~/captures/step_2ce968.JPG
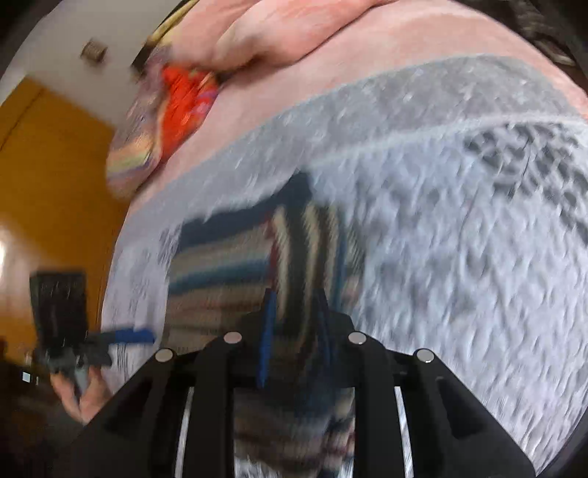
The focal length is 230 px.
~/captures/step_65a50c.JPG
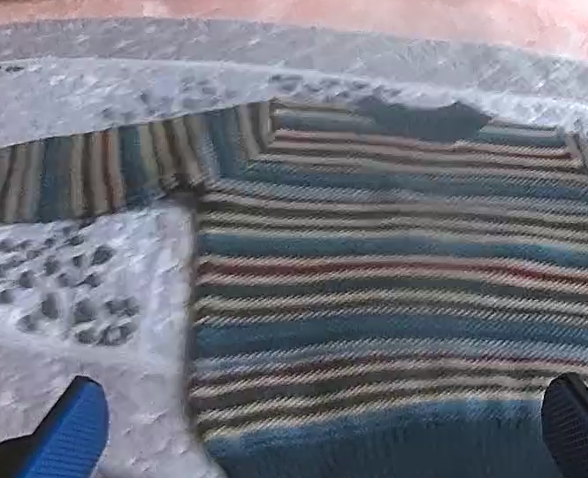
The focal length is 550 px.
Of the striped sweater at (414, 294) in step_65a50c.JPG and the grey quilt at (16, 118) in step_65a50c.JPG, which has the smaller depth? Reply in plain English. The striped sweater is closer to the camera.
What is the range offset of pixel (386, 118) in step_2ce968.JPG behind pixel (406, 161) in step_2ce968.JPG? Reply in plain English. by 3.1 cm
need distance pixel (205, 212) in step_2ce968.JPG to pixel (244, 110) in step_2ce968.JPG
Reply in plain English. approx 27.5 cm
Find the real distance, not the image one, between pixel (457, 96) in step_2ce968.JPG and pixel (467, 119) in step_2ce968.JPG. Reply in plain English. That's roughly 4.7 cm.
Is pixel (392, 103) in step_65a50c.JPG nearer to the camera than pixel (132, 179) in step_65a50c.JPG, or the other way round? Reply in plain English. The closer one is pixel (132, 179) in step_65a50c.JPG.
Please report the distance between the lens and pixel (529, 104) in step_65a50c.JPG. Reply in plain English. About 77.1 cm.
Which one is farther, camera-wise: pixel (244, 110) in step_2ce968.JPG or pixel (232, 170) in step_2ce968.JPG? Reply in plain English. Pixel (244, 110) in step_2ce968.JPG, I'd say.
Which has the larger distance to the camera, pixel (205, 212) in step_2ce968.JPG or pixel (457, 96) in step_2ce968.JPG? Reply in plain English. pixel (205, 212) in step_2ce968.JPG
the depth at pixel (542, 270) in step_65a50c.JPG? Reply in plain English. About 55.7 cm from the camera.
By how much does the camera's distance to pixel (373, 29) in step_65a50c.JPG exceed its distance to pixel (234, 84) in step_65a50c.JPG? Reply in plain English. It's 13.7 cm deeper.
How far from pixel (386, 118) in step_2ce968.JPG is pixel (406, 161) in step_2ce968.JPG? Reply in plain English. 7.7 cm
